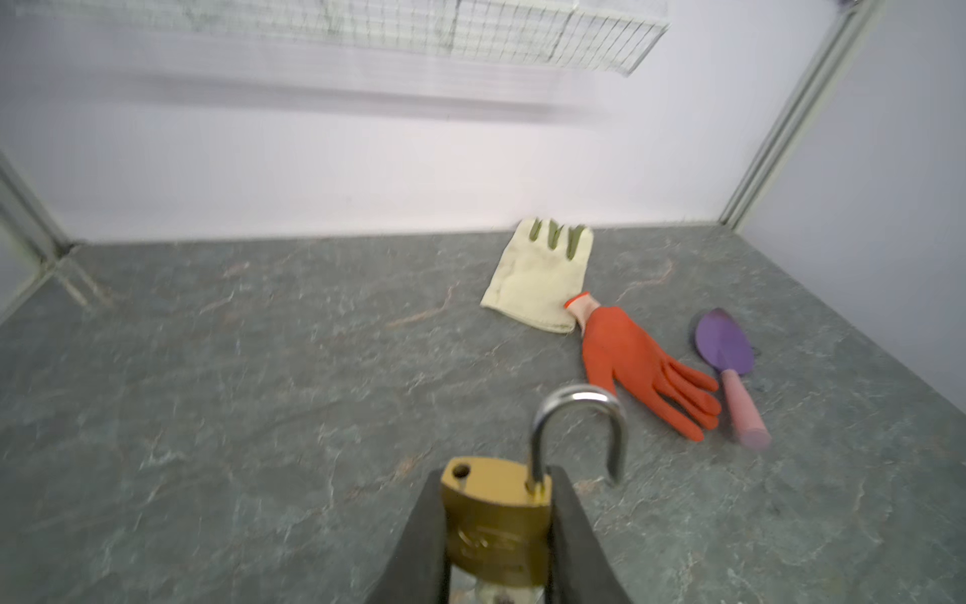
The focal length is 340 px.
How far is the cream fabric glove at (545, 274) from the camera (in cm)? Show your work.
Real size: about 13.1 cm
Edges: (498, 264), (583, 282)
Size in pixels = sqrt((583 - 498)^2 + (282 - 264)^2) = 87 px
Distance from the camera = focal length * real size / size in pixels = 340 * 13.1 / 87 = 51.2 cm
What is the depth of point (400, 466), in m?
0.308
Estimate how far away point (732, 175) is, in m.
0.703
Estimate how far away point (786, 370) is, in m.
0.444
